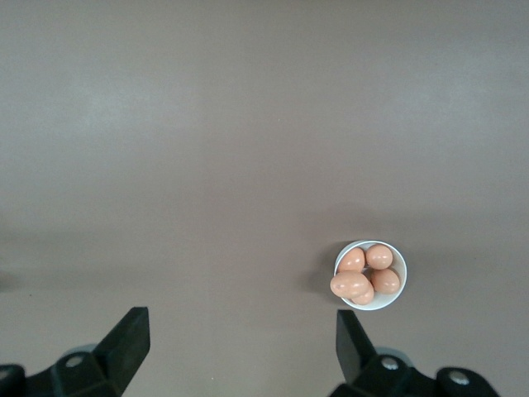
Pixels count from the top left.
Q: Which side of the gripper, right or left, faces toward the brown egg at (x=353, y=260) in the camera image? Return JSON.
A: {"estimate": "right"}
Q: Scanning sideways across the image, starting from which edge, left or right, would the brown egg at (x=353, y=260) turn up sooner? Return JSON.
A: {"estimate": "right"}
